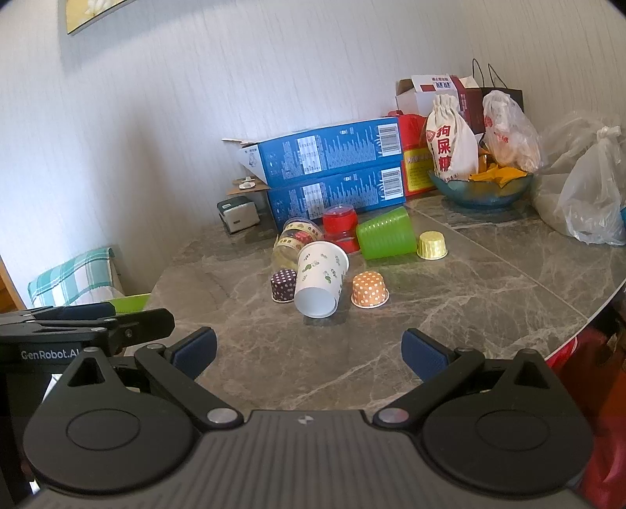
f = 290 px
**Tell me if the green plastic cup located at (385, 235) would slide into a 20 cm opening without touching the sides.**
yes

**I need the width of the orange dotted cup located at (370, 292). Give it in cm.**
4.5 cm

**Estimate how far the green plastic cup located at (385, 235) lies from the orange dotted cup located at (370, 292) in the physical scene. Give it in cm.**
11.3 cm

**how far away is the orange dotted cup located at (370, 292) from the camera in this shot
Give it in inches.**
13.8 in

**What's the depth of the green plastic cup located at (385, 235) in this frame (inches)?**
16.7 in

